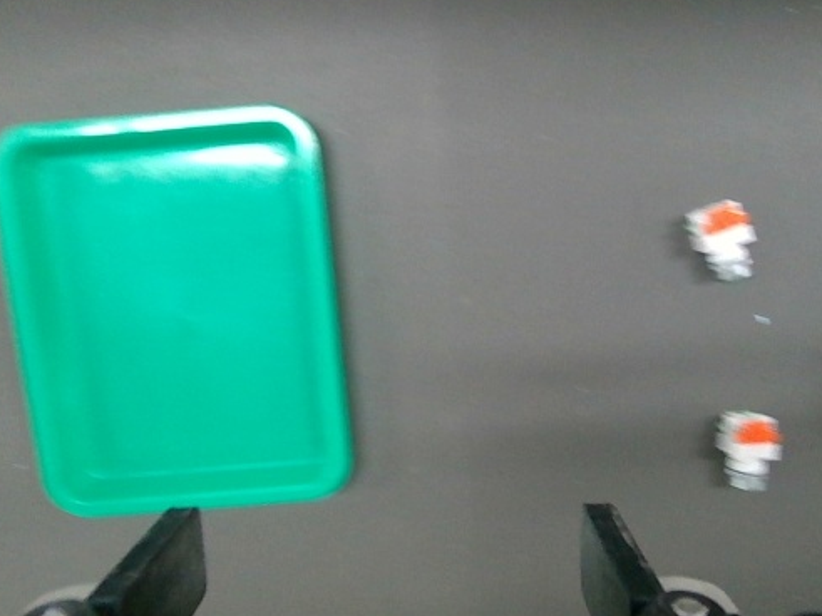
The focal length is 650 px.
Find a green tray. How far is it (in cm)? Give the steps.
Location: (164, 238)
Edges: (14, 328), (334, 295)
Size in pixels = √((334 - 14)² + (328 - 295)²) = 322 px
Real size ≈ 26.8 cm
Depth = focal length · real size / size in pixels = 650 · 26.8 / 322 = 54.1 cm
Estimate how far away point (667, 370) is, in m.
0.578
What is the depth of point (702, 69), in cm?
54.0
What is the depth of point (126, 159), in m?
0.542
